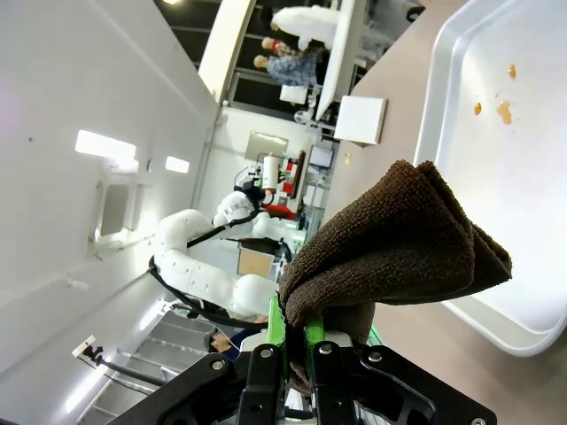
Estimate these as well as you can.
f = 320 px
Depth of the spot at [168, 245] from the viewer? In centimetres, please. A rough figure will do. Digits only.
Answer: 104
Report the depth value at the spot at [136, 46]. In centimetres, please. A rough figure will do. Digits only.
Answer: 259
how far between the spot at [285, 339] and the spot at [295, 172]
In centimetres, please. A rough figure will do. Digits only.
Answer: 266
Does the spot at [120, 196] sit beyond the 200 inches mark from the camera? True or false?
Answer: false
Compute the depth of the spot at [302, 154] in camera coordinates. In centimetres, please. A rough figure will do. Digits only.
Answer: 248
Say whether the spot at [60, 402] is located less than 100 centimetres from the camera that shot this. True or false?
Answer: false
